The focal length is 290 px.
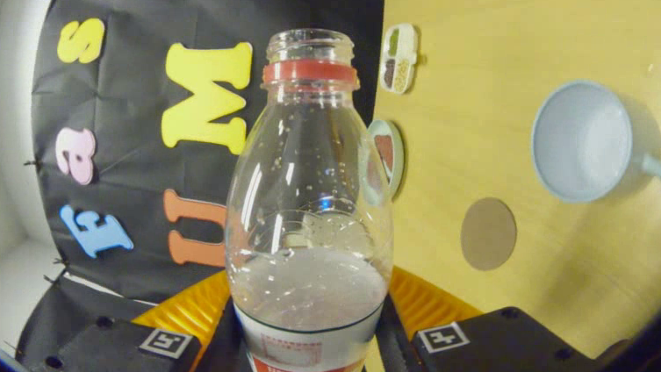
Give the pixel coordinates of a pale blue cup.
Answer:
[584, 141]

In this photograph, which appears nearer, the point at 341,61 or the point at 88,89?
the point at 341,61

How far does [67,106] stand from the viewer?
0.667m

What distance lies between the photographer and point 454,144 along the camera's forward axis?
0.371 metres

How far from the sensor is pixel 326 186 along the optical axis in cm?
8.7

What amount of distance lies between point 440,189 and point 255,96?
1.834ft

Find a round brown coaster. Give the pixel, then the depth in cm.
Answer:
(488, 233), 29.4 cm

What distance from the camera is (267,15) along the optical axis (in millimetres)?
636

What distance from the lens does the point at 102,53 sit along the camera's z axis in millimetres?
620

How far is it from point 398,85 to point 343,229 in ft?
1.675

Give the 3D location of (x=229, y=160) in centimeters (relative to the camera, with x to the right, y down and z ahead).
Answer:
(-28.9, -8.1, 78.6)

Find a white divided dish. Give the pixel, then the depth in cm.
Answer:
[398, 58], 50.4 cm

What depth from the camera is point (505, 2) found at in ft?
0.722

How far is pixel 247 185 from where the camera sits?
0.294 feet

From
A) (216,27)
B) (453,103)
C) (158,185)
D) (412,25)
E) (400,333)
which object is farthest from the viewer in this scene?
(158,185)

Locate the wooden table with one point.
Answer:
(550, 1)

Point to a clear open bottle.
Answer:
[309, 212]

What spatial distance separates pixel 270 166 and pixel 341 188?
23 mm

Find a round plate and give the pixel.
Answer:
(388, 154)

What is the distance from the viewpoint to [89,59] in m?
0.618

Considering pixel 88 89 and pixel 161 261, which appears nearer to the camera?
pixel 88 89

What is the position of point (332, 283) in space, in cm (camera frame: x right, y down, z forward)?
(0.1, 3.7, 9.0)
